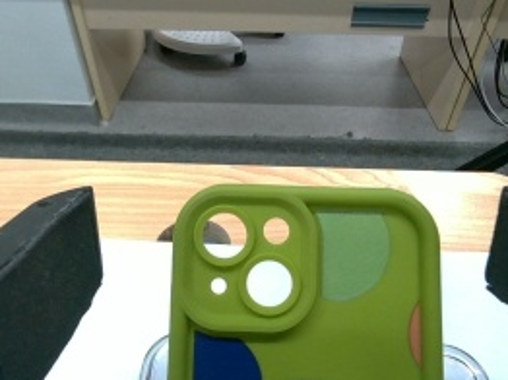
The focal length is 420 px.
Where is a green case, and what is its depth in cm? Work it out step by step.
Location: (305, 305)
Endpoints: (171, 296), (439, 296)
Span in the image = 439 − 171 = 268 px
Real span ≈ 7.6 cm
Distance = focal length × real span / span in the image = 420 × 7.6 / 268 = 11.9 cm
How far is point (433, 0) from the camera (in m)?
1.16
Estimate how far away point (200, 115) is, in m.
1.53
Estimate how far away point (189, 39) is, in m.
1.72
